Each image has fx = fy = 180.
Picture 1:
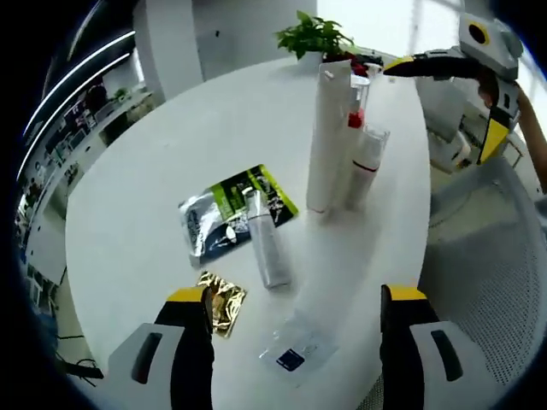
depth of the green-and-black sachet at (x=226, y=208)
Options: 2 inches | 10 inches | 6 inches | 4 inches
10 inches
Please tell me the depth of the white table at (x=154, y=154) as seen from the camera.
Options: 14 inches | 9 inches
14 inches
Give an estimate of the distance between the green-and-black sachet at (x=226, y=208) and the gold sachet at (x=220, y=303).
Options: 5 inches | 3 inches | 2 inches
5 inches
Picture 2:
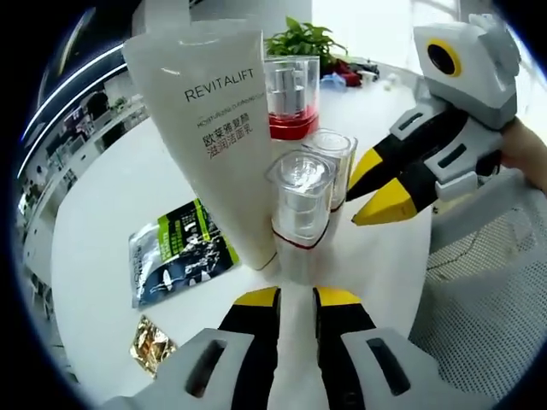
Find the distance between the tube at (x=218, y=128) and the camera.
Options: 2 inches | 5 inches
2 inches
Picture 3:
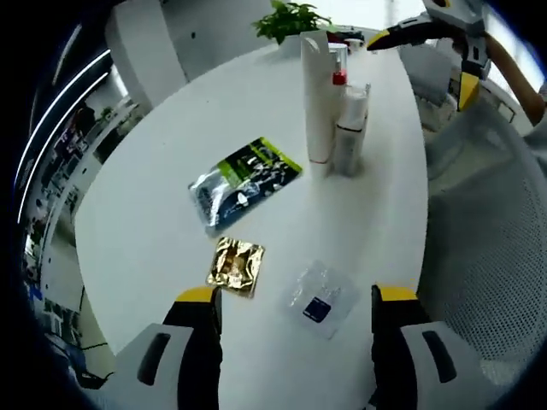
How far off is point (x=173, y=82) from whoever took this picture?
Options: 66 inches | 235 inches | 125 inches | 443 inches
66 inches
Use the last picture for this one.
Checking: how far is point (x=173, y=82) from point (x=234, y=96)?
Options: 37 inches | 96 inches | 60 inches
96 inches
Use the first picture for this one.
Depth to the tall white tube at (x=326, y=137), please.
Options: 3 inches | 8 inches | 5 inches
5 inches
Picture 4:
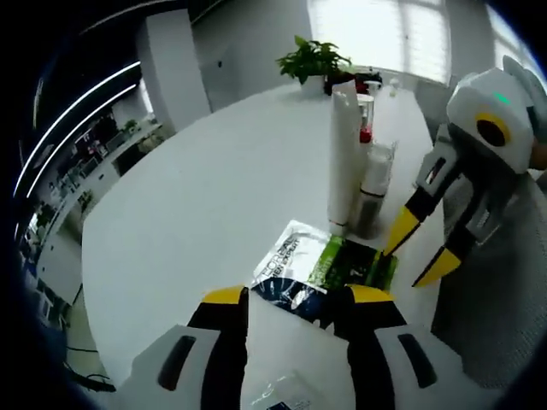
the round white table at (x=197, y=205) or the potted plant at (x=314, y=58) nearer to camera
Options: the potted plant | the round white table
the round white table
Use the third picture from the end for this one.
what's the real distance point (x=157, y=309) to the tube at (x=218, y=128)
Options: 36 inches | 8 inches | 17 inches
8 inches
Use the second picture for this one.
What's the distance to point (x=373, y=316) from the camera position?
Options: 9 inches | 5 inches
5 inches
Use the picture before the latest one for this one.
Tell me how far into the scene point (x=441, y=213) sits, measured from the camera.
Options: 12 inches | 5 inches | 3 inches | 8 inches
8 inches
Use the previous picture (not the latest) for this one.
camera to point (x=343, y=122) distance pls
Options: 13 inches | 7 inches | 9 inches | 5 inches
7 inches
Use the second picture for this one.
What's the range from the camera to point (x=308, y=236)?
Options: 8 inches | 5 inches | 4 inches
4 inches
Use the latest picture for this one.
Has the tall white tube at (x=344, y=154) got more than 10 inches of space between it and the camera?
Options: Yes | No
No
